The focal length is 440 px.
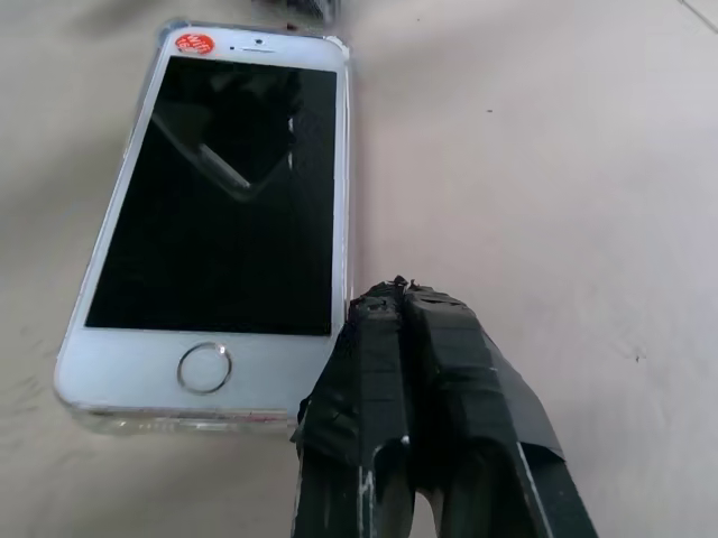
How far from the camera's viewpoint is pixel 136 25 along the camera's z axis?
0.15 metres

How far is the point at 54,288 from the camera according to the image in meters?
0.11

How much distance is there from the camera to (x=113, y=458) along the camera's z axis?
0.09 metres

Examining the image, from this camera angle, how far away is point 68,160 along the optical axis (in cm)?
12.6

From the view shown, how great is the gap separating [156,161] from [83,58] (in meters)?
0.06

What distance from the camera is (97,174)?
12.5 cm

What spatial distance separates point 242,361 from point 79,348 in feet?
0.12

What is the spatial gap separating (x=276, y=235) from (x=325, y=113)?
0.04 meters

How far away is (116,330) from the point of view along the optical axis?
0.10 meters

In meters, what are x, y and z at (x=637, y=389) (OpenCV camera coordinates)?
(0.073, 0.031, 0.113)

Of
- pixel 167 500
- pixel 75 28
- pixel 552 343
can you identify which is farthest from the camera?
pixel 75 28

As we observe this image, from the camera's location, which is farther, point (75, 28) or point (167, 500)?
point (75, 28)

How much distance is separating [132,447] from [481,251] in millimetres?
100

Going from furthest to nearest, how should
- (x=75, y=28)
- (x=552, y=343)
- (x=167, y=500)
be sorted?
(x=75, y=28) → (x=552, y=343) → (x=167, y=500)

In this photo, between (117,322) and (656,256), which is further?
(656,256)

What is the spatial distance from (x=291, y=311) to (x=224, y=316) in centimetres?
1.5

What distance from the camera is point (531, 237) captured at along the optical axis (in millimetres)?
131

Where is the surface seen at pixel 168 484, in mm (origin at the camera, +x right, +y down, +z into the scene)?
(-39, 45, 92)

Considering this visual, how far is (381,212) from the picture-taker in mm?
129

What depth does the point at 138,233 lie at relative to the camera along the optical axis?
0.11 meters

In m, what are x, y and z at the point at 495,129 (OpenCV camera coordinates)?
(0.048, -0.047, 0.148)

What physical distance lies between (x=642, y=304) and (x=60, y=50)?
0.645ft

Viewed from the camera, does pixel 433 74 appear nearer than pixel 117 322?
No
